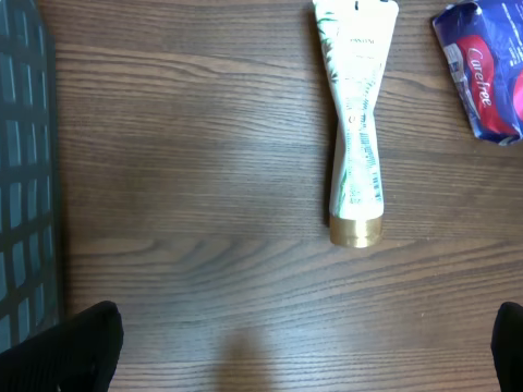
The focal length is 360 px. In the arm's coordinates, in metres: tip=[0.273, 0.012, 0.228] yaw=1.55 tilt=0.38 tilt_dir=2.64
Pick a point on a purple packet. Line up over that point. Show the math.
Purple packet: at (501, 37)
Spot straight below the gripper: (253, 202)
Error right in the image ≈ 0.196 m
Error up in the image ≈ 0.140 m
Image right, in the arm's axes = (cos(yaw), sin(yaw)) = (cos(1.55), sin(1.55)) = (0.021, 1.000)
Image up, in the arm's axes = (-sin(yaw), cos(yaw)) = (-1.000, 0.021)
Move = error right × image right + error up × image up = 0.196 × (0.021, 1.000) + 0.140 × (-1.000, 0.021) = (-0.136, 0.199) m
New position = tip + move = (0.273, 0.012) + (-0.136, 0.199) = (0.137, 0.211) m
Length of the move = √((-0.136)² + 0.199²) = 0.241 m
Already lined up (within 0.02 m)? 0.241 ≥ 0.02, so no
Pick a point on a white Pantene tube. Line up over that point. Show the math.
White Pantene tube: at (354, 22)
Spot straight below the gripper: (253, 202)
Error right in the image ≈ 0.079 m
Error up in the image ≈ 0.150 m
Image right, in the arm's axes = (cos(yaw), sin(yaw)) = (cos(1.55), sin(1.55)) = (0.021, 1.000)
Image up, in the arm's axes = (-sin(yaw), cos(yaw)) = (-1.000, 0.021)
Move = error right × image right + error up × image up = 0.079 × (0.021, 1.000) + 0.150 × (-1.000, 0.021) = (-0.148, 0.082) m
New position = tip + move = (0.273, 0.012) + (-0.148, 0.082) = (0.125, 0.094) m
Length of the move = √((-0.148)² + 0.082²) = 0.169 m
Already lined up (within 0.02 m)? 0.169 ≥ 0.02, so no
